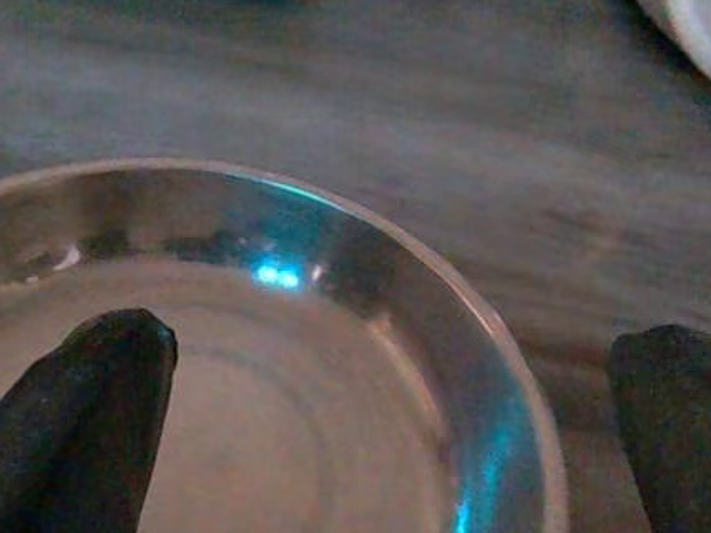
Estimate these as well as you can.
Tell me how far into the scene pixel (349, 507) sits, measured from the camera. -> Somewhere near 6 inches.
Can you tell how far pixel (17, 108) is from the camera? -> That's 9 inches.
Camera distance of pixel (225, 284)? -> The camera is 7 inches from pixel (225, 284).
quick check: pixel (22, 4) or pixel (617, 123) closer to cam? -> Pixel (22, 4), by the look of it.
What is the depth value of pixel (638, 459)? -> 4 inches.
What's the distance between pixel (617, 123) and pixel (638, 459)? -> Somewhere around 11 inches.
